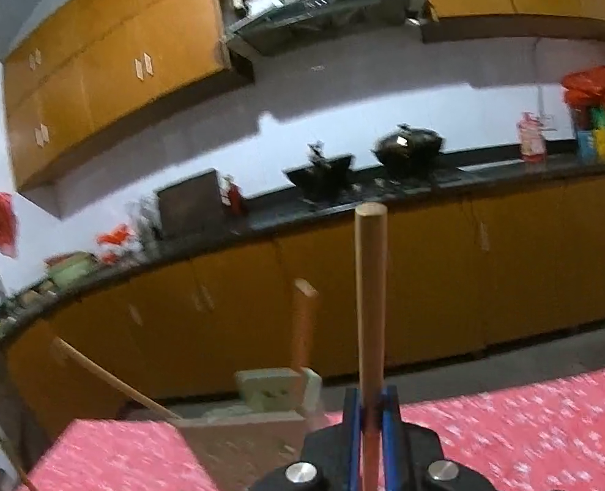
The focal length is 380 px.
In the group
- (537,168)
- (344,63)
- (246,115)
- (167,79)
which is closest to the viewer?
(537,168)

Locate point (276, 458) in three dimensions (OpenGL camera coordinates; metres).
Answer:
(-0.027, -0.172, -0.273)

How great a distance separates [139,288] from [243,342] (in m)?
0.544

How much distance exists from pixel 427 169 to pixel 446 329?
684mm

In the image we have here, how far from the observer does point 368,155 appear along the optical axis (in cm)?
183.7

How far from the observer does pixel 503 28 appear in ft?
4.625

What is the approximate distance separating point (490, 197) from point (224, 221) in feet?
4.202

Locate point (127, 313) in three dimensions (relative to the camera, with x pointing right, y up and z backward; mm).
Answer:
(-854, -292, -1656)

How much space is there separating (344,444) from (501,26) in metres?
1.934

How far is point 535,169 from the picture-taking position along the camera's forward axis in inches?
50.27

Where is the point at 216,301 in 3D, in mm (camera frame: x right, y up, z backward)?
(-366, -225, -1544)

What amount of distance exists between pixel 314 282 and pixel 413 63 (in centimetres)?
120.9

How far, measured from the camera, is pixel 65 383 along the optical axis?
143.6cm

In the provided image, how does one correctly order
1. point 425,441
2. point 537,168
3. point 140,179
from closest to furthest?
point 425,441, point 537,168, point 140,179

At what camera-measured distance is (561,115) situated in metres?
1.575

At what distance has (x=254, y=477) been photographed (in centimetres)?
28.8

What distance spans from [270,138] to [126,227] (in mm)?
1049

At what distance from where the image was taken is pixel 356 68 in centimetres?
175.5

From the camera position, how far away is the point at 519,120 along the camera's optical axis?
64.40 inches

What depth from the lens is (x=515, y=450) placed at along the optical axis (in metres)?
0.290

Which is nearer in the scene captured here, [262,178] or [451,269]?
[451,269]

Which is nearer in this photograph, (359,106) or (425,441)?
(425,441)
